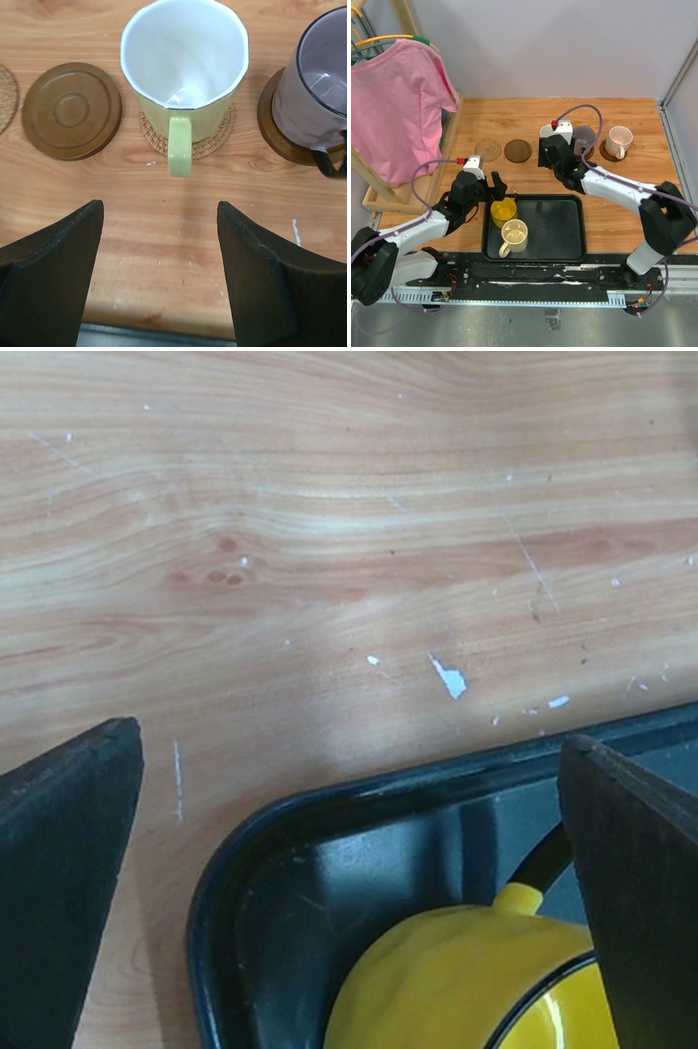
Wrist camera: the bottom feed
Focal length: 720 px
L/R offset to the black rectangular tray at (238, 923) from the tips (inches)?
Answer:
left: 1.2 inches
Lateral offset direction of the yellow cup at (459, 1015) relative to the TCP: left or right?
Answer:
right
